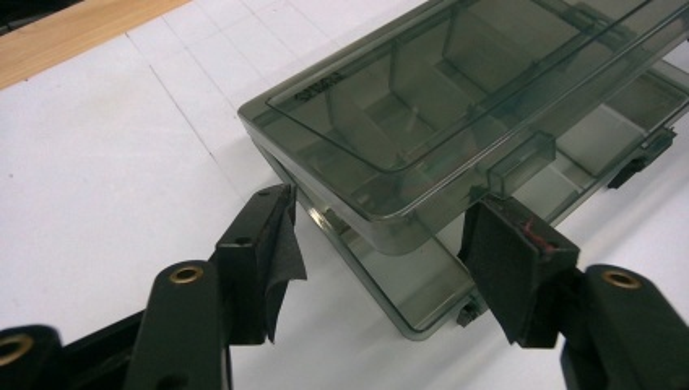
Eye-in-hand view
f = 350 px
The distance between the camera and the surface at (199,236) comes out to 200 millimetres.
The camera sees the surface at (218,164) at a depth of 222 millimetres.
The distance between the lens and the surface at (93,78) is 263 millimetres.
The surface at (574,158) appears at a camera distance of 206 millimetres.
